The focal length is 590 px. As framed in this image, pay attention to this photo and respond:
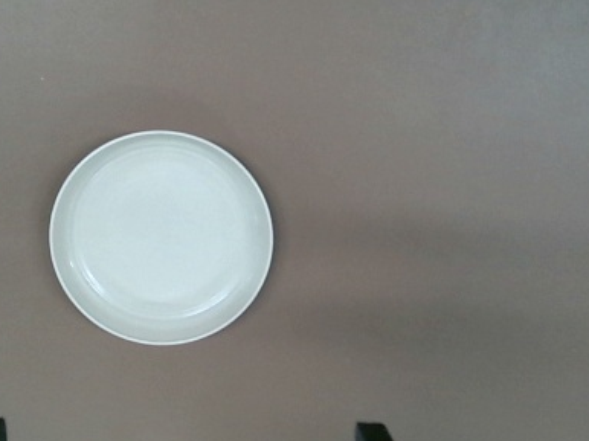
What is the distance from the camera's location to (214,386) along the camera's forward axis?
1.902ft

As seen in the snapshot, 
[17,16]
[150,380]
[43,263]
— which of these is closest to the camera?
[17,16]

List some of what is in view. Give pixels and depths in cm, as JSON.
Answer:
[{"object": "beige plate", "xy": [162, 237], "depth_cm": 53.2}]

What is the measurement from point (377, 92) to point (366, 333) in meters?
0.230

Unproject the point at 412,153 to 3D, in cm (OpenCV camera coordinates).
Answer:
(10.6, -6.1, 55.2)

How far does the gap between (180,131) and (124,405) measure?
0.277 m

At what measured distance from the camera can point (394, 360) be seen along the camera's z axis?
0.598 metres

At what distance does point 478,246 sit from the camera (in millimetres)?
582

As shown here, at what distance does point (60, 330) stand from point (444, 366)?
0.380 meters

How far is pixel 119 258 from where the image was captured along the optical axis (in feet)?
1.743

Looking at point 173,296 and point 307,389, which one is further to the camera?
point 307,389

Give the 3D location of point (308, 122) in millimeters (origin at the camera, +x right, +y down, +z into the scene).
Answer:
(12, -87, 533)

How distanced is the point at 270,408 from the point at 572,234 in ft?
1.102

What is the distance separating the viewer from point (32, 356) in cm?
54.8

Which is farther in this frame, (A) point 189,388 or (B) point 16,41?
(A) point 189,388

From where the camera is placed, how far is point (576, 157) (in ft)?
1.887

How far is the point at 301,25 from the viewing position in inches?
20.17

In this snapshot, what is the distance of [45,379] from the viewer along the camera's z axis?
55.5 cm
